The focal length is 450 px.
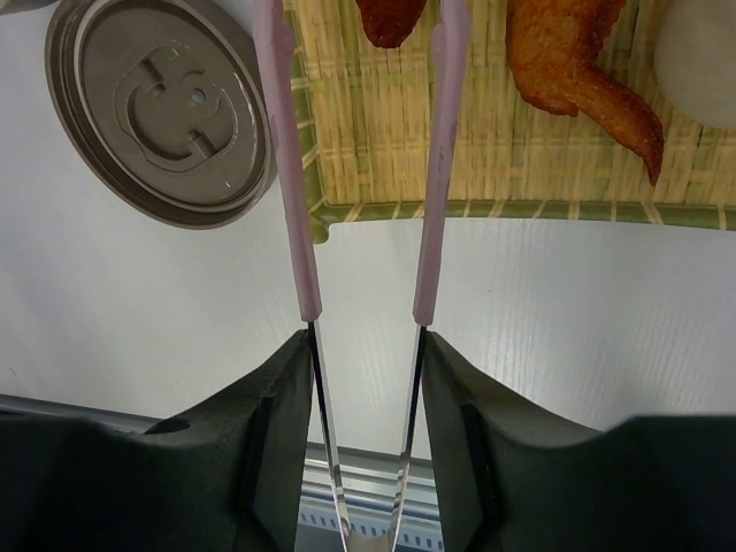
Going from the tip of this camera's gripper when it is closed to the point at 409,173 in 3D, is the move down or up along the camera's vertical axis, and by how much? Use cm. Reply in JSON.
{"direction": "up", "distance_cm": 6.9}

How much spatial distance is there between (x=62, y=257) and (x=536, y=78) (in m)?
0.327

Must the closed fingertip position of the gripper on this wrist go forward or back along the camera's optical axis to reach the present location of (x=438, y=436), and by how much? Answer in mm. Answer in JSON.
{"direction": "back", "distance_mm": 38}

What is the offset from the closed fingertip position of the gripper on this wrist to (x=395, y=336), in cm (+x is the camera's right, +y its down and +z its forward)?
(1.6, 1.6, 13.6)

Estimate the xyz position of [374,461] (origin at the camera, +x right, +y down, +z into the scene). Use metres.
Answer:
(0.001, 0.152, 0.378)

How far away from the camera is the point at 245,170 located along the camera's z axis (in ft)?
0.756

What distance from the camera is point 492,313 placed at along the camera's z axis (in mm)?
255

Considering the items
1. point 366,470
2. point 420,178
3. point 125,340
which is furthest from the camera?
point 366,470

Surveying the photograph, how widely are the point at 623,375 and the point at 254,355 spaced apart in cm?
24.4

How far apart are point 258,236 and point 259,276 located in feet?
0.101

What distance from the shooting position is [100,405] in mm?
443

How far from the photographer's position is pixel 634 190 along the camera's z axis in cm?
18.6

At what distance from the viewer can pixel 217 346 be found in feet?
1.108

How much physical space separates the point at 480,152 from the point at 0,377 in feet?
1.738

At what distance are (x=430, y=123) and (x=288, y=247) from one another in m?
0.113

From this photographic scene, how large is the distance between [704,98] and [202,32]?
19.2 cm

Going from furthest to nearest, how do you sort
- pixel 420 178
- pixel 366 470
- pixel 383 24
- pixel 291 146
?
1. pixel 366 470
2. pixel 420 178
3. pixel 383 24
4. pixel 291 146

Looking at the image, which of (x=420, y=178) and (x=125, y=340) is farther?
(x=125, y=340)

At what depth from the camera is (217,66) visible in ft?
0.661

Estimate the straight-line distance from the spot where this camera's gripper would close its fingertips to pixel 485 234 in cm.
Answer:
10.6

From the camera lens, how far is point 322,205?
0.211m

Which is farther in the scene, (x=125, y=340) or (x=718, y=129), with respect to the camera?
(x=125, y=340)

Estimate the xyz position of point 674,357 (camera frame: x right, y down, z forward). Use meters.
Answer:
(0.165, 0.042, 0.243)

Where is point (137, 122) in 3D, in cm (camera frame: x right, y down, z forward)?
(-12.2, -8.2, 23.2)

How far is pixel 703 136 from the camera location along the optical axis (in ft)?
0.551

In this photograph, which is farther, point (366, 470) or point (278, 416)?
point (366, 470)

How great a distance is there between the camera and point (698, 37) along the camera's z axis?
13.2 centimetres
